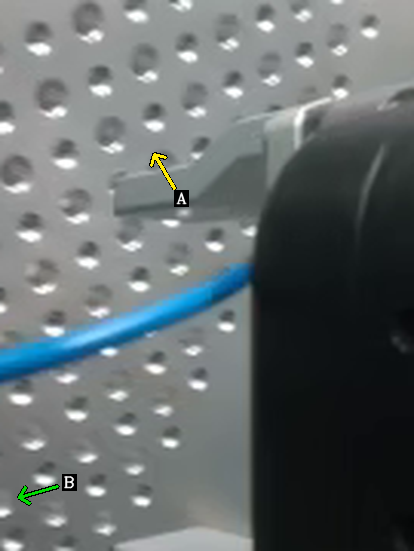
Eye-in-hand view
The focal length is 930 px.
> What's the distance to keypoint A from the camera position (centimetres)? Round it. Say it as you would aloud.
twenty-five centimetres
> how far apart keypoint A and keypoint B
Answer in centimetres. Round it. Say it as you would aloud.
ten centimetres
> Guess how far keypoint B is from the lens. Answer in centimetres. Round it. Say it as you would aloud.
twenty-five centimetres
